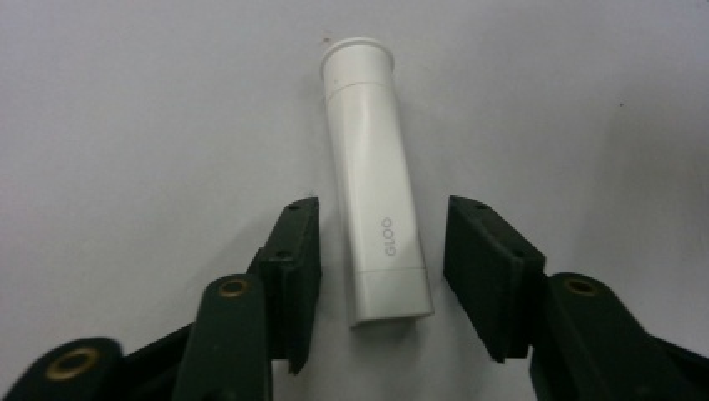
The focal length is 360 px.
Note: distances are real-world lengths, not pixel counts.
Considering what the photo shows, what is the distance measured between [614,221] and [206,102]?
0.159 meters

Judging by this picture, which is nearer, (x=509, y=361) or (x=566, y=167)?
(x=509, y=361)

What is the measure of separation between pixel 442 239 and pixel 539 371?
5.8 cm

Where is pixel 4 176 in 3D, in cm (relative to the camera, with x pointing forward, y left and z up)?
(11.4, 11.1, 0.8)

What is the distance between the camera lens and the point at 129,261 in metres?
0.107

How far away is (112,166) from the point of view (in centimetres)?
12.0

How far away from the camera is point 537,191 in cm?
13.6

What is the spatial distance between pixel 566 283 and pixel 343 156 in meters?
0.066

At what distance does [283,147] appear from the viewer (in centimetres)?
13.1

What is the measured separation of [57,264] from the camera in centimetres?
10.4

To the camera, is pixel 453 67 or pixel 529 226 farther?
pixel 453 67

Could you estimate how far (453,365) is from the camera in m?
0.105

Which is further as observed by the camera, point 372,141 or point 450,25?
point 450,25

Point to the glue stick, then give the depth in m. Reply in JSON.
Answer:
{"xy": [377, 192], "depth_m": 0.101}

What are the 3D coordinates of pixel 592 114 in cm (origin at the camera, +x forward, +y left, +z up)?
(15.7, -10.4, 3.8)

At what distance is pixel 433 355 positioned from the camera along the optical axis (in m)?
0.106

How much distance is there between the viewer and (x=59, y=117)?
0.126 meters

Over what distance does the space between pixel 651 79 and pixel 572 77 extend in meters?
0.042
